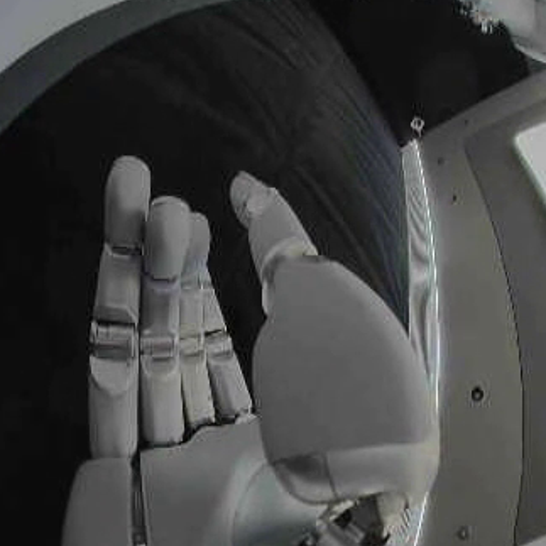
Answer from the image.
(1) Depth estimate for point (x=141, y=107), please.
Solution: 58 cm
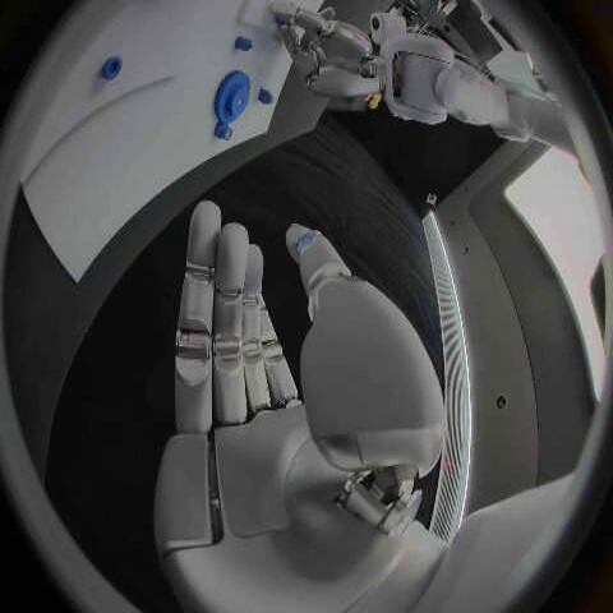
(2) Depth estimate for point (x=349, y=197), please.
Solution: 128 cm
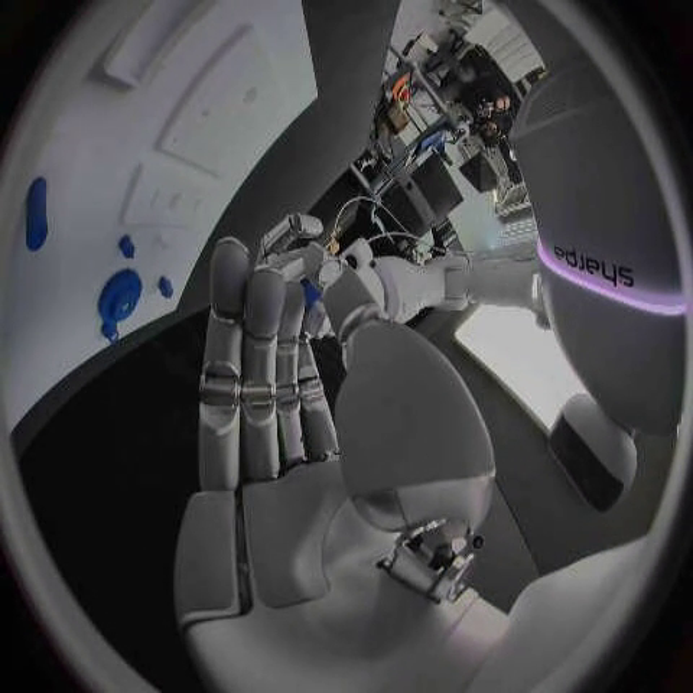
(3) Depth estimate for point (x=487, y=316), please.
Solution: 196 cm
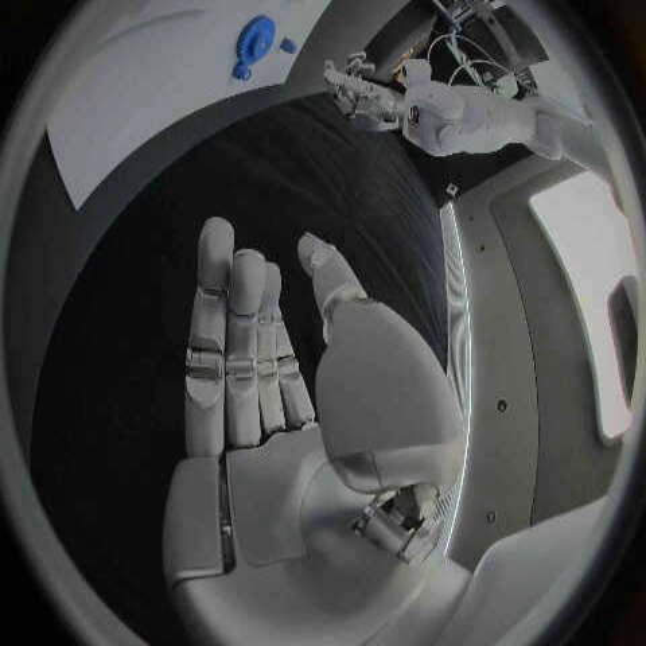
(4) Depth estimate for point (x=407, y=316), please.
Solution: 116 cm
